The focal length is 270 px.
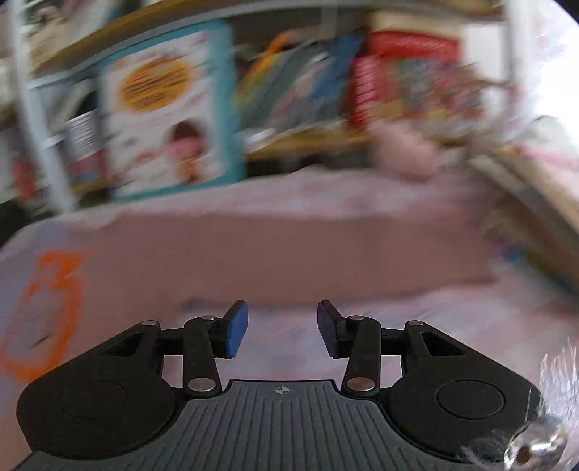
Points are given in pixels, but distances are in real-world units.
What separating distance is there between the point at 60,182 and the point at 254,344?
0.56m

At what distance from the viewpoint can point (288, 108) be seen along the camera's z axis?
1.429ft

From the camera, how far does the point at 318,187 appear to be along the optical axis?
350mm

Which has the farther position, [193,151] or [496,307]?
[193,151]

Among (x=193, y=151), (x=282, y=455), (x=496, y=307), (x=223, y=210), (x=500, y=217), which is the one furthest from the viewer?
(x=193, y=151)

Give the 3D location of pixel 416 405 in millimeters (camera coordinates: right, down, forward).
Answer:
(29, 35, 45)

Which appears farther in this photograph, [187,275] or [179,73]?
[179,73]

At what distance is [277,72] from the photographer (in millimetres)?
398

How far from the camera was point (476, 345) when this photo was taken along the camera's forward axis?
146 millimetres

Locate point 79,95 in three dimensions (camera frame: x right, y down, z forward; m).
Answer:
(-0.391, -0.284, 0.356)

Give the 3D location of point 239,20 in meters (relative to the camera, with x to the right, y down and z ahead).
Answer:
(-0.084, -0.447, 0.406)

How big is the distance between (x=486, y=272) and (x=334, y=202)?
190mm

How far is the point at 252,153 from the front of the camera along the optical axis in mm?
413

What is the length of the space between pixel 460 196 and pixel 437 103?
0.655ft

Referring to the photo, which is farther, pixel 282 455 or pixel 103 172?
pixel 103 172

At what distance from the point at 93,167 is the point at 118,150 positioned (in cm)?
10.5

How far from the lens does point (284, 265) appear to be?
23.7cm

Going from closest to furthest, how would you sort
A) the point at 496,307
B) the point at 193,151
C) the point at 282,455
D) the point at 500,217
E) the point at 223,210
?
the point at 282,455 < the point at 496,307 < the point at 500,217 < the point at 223,210 < the point at 193,151

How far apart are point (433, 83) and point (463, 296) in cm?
37.8

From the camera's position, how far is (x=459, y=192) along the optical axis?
311mm

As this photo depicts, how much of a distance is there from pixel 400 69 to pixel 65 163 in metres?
0.71

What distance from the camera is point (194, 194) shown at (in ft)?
1.32

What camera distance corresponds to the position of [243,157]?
1.361 ft
